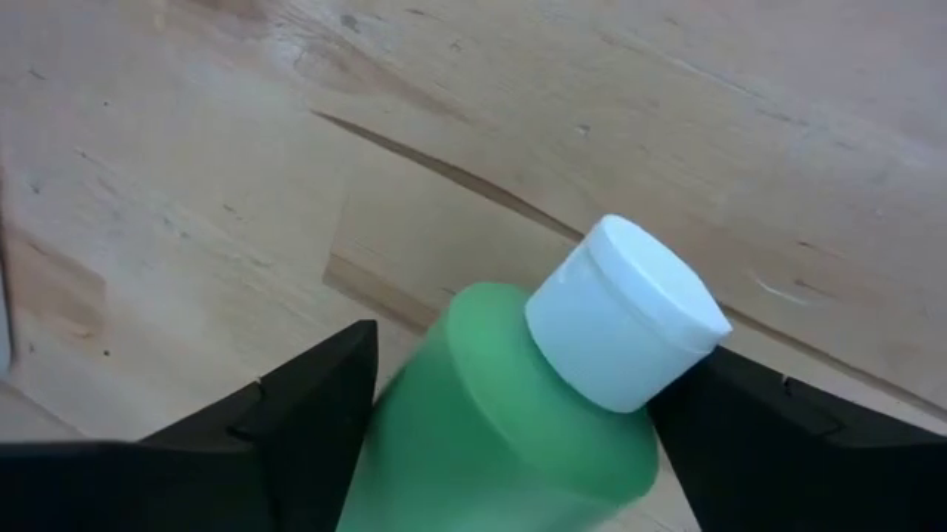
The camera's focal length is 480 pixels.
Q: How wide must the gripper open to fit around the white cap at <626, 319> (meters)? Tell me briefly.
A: The white cap at <626, 319> is approximately 0.029 m in width.
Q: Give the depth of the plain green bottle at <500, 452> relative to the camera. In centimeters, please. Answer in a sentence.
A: Along the camera's viewing axis, the plain green bottle at <500, 452> is 7.5 cm out.
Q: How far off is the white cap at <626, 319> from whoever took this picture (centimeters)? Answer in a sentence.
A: The range from the camera to the white cap at <626, 319> is 7.5 cm.
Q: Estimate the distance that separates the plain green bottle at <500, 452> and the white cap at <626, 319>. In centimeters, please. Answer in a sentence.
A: The vector from the plain green bottle at <500, 452> to the white cap at <626, 319> has a length of 2.9 cm.
